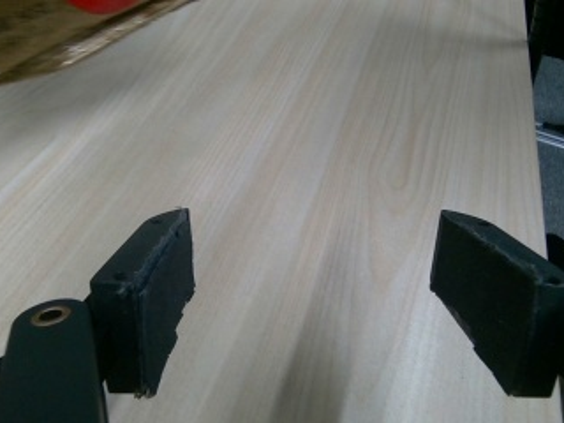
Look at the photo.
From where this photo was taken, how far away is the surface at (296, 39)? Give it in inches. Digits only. 9.7
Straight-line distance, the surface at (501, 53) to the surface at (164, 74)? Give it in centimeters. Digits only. 22.3
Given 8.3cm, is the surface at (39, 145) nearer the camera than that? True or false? false
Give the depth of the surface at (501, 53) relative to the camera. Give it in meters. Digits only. 0.261
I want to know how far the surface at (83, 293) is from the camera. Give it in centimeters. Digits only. 13.8
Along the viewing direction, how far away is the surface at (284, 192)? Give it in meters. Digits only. 0.174
